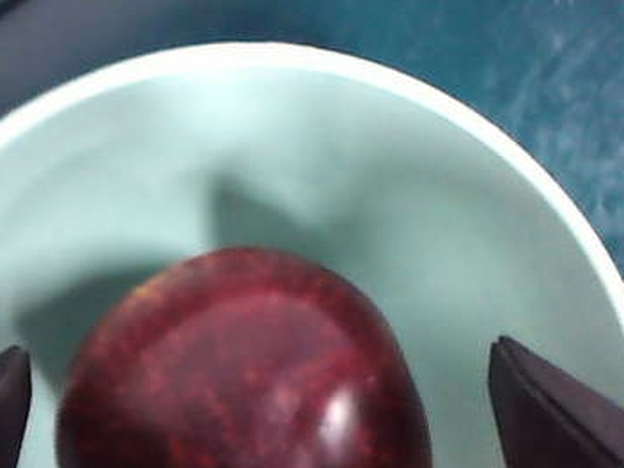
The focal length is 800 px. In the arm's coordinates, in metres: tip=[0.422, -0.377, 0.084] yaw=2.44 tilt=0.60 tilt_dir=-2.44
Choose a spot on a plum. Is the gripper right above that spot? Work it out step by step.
Plum: at (249, 426)
Where the gripper would land: (269, 364)
Offset right in the picture ~ -0.004 m
Offset up in the picture ~ -0.009 m
Picture right, in the arm's axes = (cos(yaw), sin(yaw)) = (cos(2.44), sin(2.44)) = (-0.764, 0.645)
Picture up, in the arm's axes = (-sin(yaw), cos(yaw)) = (-0.645, -0.764)
Move = offset right * picture right + offset up * picture up = -0.004 * (-0.764, 0.645) + (-0.009) * (-0.645, -0.764) = (0.009, 0.004) m
New position = tip + move = (0.422, -0.377) + (0.009, 0.004) = (0.431, -0.373) m
Length of the move = sqrt(0.009**2 + 0.004**2) = 0.010 m
Lined up (within 0.02 m)? 0.010 < 0.02, so yes
